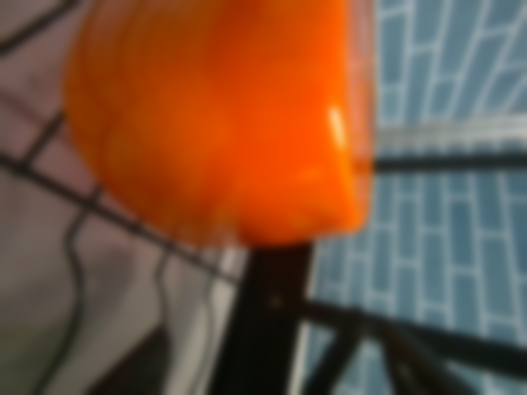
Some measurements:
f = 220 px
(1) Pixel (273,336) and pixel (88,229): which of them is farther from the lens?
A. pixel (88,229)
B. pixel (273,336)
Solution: B
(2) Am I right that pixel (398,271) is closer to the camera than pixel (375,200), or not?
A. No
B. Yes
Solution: B
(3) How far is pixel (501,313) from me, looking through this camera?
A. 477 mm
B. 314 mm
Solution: B
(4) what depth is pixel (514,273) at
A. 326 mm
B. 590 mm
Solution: A
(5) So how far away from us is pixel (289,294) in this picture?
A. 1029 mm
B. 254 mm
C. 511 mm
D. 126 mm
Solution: D
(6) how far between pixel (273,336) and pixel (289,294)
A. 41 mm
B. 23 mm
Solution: B
